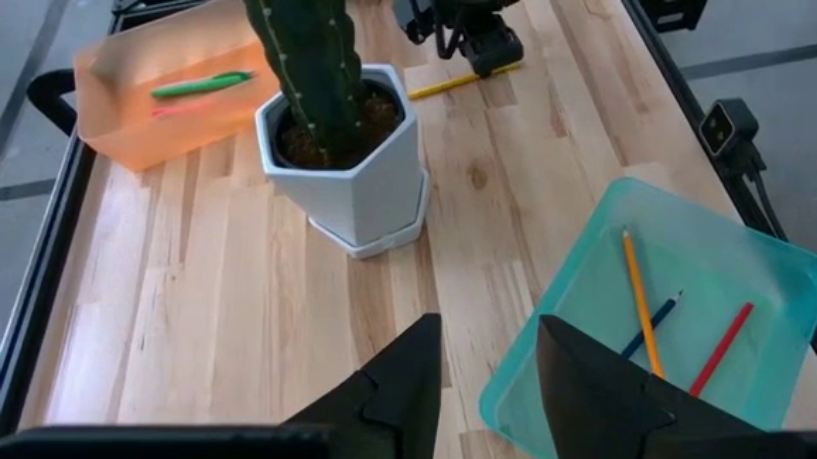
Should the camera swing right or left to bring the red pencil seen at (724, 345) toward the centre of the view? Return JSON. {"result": "right"}
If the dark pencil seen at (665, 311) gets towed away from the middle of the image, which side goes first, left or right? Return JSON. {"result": "right"}
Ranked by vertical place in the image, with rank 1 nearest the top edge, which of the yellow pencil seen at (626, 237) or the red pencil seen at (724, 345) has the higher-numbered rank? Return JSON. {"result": "the red pencil"}
